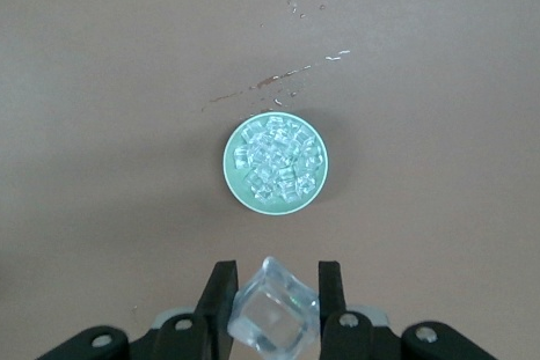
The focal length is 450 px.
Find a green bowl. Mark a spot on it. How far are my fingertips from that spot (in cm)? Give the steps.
Where the fingertips would meet: at (276, 285), depth ≈ 16.4 cm
Green bowl: at (274, 162), depth ≈ 59.1 cm
Forward = object depth - fingertip depth = 59.1 - 16.4 = 42.7 cm
Right of the fingertips ≈ -3.1 cm
Down from the fingertips ≈ -0.7 cm
Straight-line distance = sqrt(forward^2 + right^2 + down^2) = sqrt(42.7^2 + (-3.1)^2 + (-0.7)^2) = 42.8 cm
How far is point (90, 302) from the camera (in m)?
0.645
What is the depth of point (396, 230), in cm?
63.8
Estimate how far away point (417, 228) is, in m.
0.638
